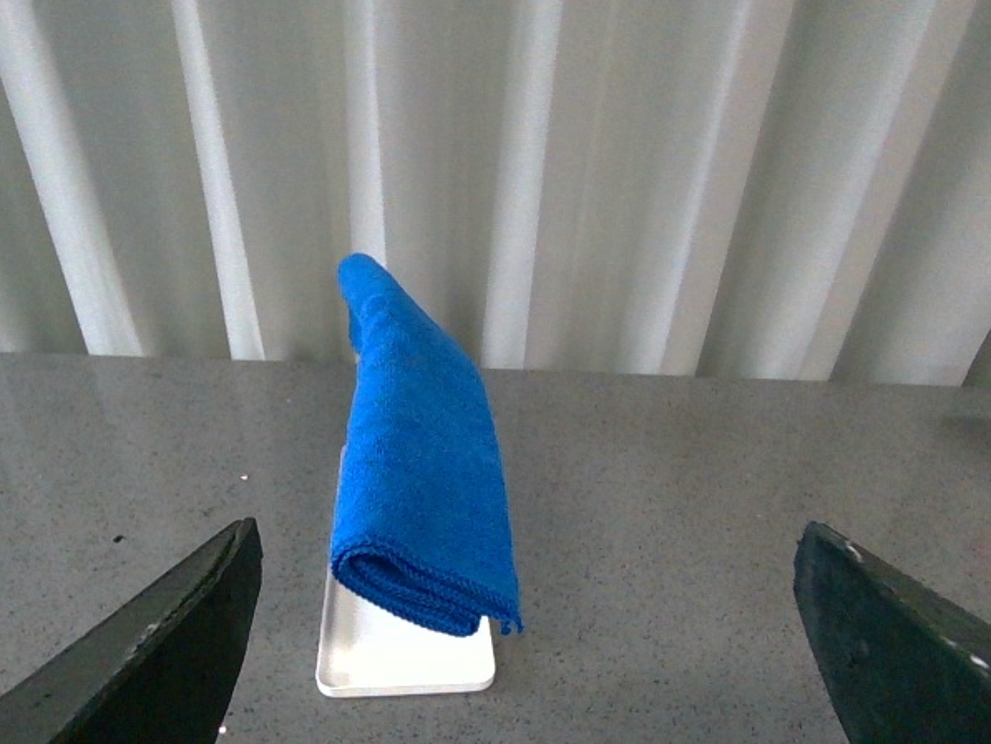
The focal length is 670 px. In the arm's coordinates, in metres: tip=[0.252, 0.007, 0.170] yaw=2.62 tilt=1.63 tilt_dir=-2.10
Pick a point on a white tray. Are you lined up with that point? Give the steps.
White tray: at (412, 670)
Where the gripper would land if lowered straight down: below the image
Gap right in the image ≈ -0.029 m
Gap up in the image ≈ 0.203 m
Image right, in the arm's axes = (cos(yaw), sin(yaw)) = (cos(2.62), sin(2.62)) = (-0.867, 0.498)
Image up, in the arm's axes = (-sin(yaw), cos(yaw)) = (-0.498, -0.867)
Move = gap right · image right + gap up · image up = -0.029 · (-0.867, 0.498) + 0.203 · (-0.498, -0.867) = (-0.076, -0.190) m
Goal = tip + move = (0.252, 0.007) + (-0.076, -0.190) = (0.176, -0.183) m
Distance to move = √((-0.076)² + (-0.190)²) = 0.205 m
Lined up (within 0.02 m)? 0.205 ≥ 0.02, so no
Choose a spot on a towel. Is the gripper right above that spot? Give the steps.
Towel: at (424, 450)
Where the gripper would land if lowered straight down: below the image
Gap right in the image ≈ -0.022 m
Gap up in the image ≈ 0.197 m
Image right, in the arm's axes = (cos(yaw), sin(yaw)) = (cos(2.62), sin(2.62)) = (-0.867, 0.498)
Image up, in the arm's axes = (-sin(yaw), cos(yaw)) = (-0.498, -0.867)
Move = gap right · image right + gap up · image up = -0.022 · (-0.867, 0.498) + 0.197 · (-0.498, -0.867) = (-0.079, -0.182) m
Goal = tip + move = (0.252, 0.007) + (-0.079, -0.182) = (0.173, -0.175) m
Distance to move = √((-0.079)² + (-0.182)²) = 0.198 m
Lined up (within 0.02 m)? 0.198 ≥ 0.02, so no
